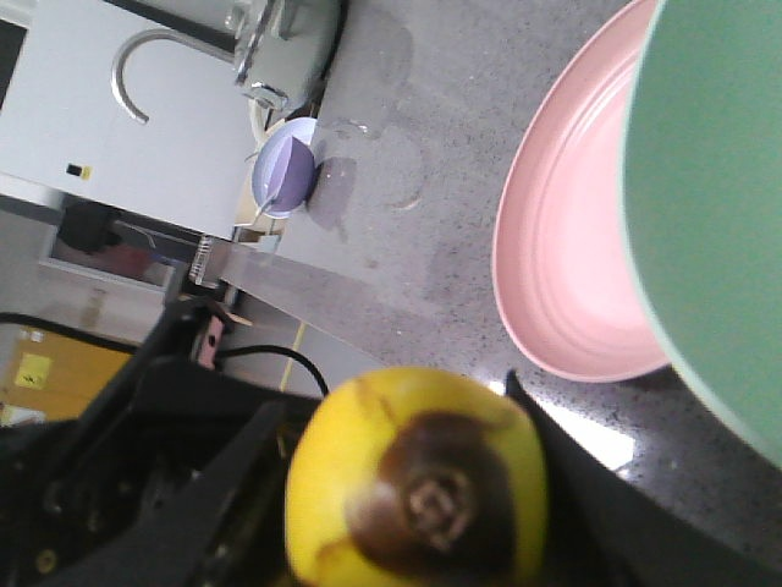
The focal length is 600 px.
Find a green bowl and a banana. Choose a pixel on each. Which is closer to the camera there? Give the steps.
Green bowl: at (701, 204), depth ≈ 18.3 cm
Banana: at (417, 486), depth ≈ 6.7 cm
Comparison: 6.7 < 18.3
Closer to the camera: banana
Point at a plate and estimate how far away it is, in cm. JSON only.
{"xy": [571, 312], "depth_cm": 32.3}
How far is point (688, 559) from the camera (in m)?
0.063
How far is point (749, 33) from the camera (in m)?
0.186
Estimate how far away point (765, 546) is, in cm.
20.7
